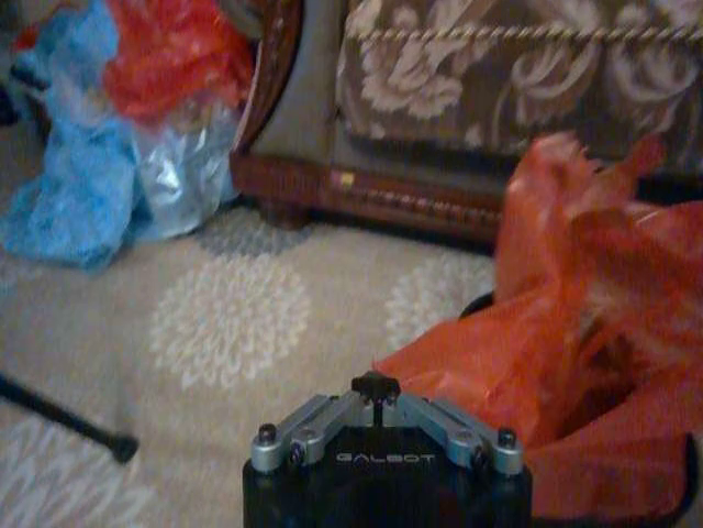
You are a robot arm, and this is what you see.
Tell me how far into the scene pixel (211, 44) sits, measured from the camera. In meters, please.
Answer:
0.892m
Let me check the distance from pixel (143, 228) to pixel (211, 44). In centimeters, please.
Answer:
38.9cm
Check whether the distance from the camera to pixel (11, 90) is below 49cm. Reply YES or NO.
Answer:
NO
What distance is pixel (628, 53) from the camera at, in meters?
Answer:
0.603m
